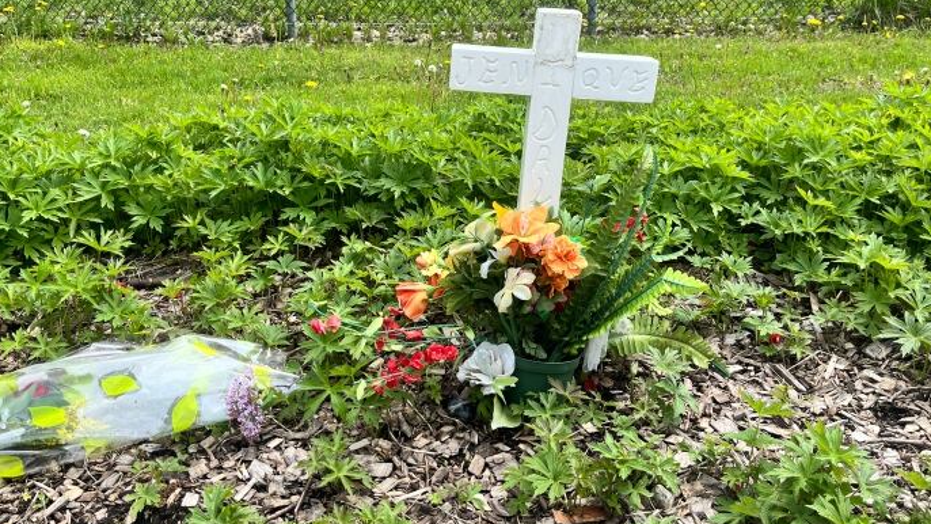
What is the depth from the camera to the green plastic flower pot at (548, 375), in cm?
253.1
